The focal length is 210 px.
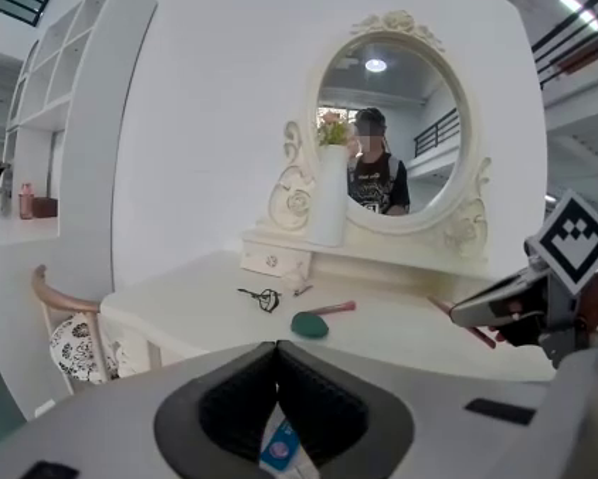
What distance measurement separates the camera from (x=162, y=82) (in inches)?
24.31

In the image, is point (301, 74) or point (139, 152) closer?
point (301, 74)

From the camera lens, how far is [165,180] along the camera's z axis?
0.66 m

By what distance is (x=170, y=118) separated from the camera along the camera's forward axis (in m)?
0.63

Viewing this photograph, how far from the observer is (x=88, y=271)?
0.62m

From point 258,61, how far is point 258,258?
63.2cm

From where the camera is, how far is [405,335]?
317 millimetres

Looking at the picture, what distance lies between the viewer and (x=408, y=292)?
20.95 inches

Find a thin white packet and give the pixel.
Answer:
[285, 454]

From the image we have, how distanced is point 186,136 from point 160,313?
62.8cm

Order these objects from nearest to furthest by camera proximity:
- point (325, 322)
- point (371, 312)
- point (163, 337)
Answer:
point (163, 337) < point (325, 322) < point (371, 312)

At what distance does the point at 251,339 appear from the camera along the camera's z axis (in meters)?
0.25

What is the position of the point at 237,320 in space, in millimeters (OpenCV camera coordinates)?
(-88, 118, 288)

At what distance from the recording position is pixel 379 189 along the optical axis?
60.8cm

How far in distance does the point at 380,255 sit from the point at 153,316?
47.6cm

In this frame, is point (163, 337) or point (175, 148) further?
point (175, 148)

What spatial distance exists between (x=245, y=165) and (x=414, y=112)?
545mm

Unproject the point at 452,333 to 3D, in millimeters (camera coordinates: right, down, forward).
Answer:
(282, 168, 330)
